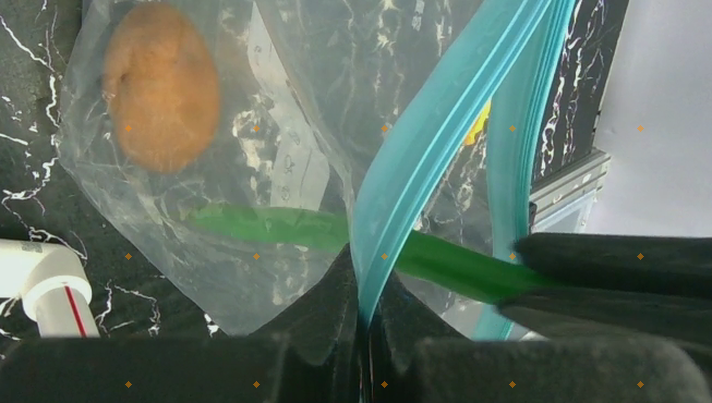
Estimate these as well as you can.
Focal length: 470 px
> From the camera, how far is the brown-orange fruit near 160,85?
Around 28.4 cm.
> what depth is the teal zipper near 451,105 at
Maybe 9.9 cm.
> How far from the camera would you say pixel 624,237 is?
Estimated at 10.6 cm.
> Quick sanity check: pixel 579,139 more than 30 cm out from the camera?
Yes
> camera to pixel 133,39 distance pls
Looks like 26.9 cm.
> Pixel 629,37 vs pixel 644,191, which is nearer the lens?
Pretty sure it's pixel 629,37.
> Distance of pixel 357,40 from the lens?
About 37.0 cm.
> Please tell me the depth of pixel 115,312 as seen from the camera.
The camera is 35.9 cm from pixel 115,312.
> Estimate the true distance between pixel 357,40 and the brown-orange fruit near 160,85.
Close to 15.6 cm.
